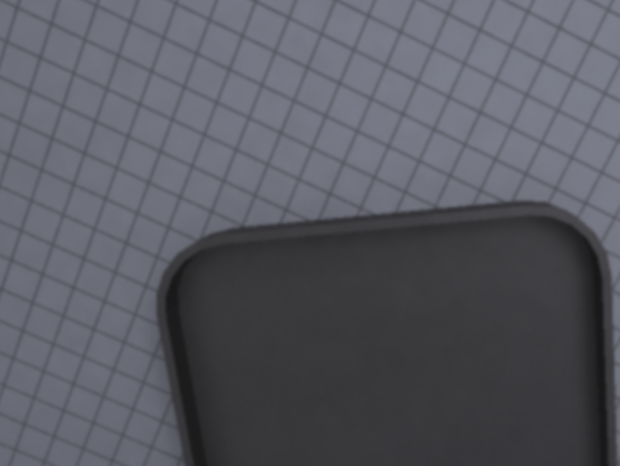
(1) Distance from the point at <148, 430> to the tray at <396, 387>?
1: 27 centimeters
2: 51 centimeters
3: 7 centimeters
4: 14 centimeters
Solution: 3
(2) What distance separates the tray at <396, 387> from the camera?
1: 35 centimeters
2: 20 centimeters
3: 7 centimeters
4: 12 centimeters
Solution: 2
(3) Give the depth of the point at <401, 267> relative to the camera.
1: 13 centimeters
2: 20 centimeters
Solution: 2
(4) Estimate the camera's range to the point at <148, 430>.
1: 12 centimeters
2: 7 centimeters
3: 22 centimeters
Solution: 3
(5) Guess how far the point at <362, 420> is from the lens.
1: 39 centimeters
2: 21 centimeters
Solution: 2
